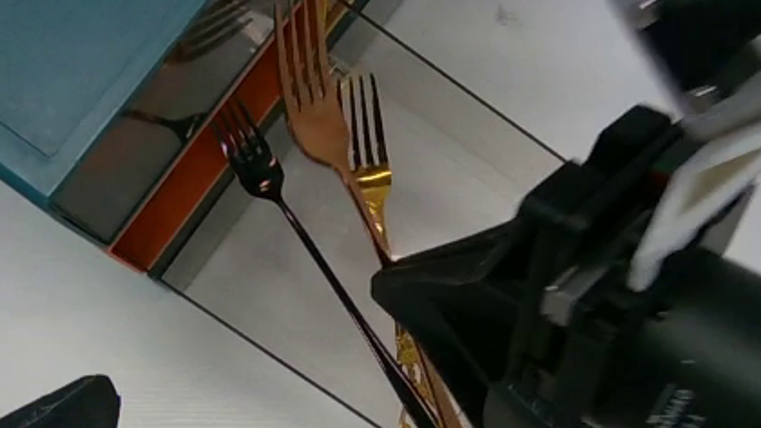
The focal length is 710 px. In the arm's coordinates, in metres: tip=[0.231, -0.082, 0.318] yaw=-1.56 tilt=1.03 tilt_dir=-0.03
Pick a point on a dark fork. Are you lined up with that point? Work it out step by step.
Dark fork: at (227, 15)
Spot straight below the gripper: (287, 407)
Error right in the image ≈ -0.025 m
Error up in the image ≈ 0.142 m
Image right, in the arm's axes = (cos(yaw), sin(yaw)) = (cos(-1.56), sin(-1.56)) = (0.011, -1.000)
Image up, in the arm's axes = (-sin(yaw), cos(yaw)) = (1.000, 0.011)
Move = error right × image right + error up × image up = -0.025 × (0.011, -1.000) + 0.142 × (1.000, 0.011) = (0.142, 0.027) m
Goal = tip + move = (0.231, -0.082) + (0.142, 0.027) = (0.373, -0.055) m
Distance to move = √(0.142² + 0.027²) = 0.145 m
Lined up (within 0.02 m)? 0.145 ≥ 0.02, so no
